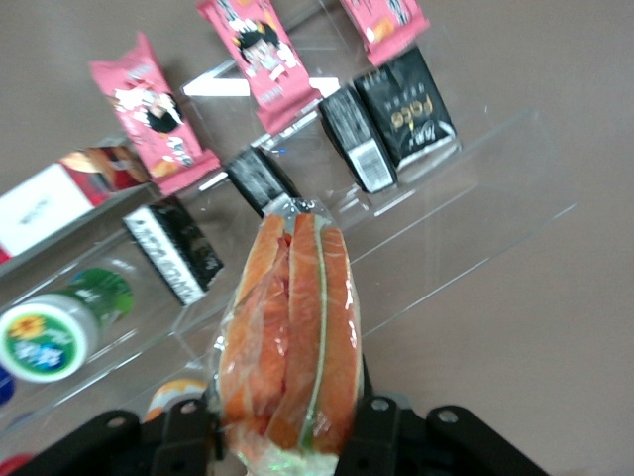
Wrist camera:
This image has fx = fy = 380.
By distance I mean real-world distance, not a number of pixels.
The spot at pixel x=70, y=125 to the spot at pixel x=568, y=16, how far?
0.506 metres
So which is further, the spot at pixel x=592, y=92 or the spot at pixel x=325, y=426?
the spot at pixel x=592, y=92
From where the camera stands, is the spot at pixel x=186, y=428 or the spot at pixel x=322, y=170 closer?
the spot at pixel x=186, y=428
